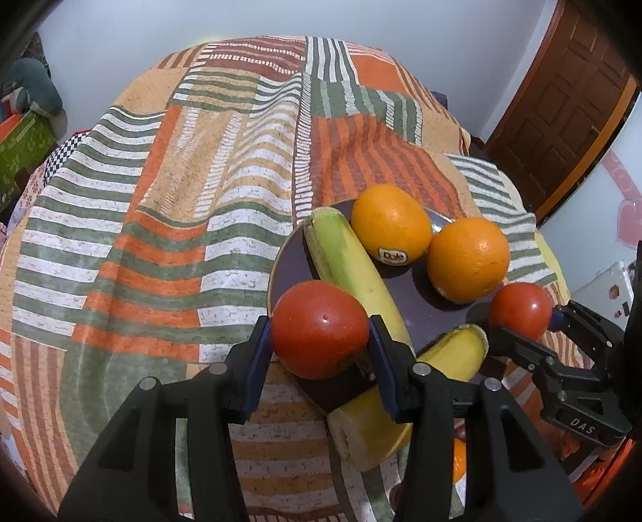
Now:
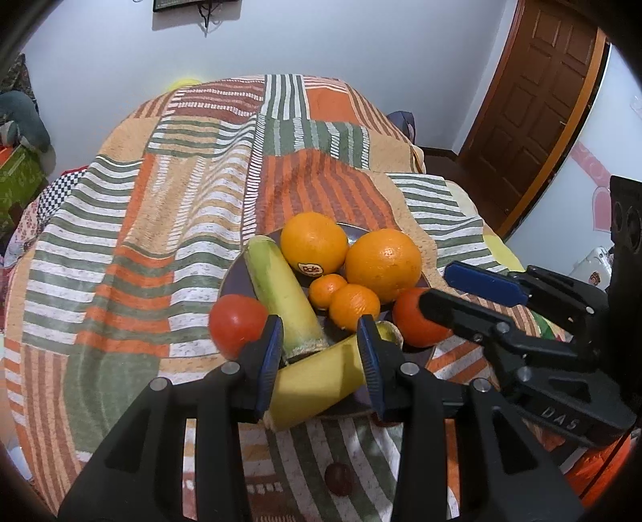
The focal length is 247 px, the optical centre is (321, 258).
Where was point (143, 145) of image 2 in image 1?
[167, 97]
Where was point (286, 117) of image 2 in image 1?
[333, 80]
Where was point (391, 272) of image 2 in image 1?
[488, 269]
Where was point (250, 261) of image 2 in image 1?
[316, 240]
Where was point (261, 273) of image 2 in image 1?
[334, 258]
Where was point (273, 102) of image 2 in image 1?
[318, 63]
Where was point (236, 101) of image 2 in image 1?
[276, 57]
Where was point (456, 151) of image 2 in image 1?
[484, 140]
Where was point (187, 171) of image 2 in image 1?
[221, 126]
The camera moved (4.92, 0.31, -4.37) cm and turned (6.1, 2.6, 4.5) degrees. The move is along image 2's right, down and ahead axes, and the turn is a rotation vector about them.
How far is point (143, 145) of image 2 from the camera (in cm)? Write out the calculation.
In image 1: (167, 97)
Lens distortion: too large to triangulate
Depth ≈ 28.8 cm
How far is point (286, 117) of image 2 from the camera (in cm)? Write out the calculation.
In image 1: (333, 80)
Lens distortion: too large to triangulate
Depth ≈ 41.7 cm
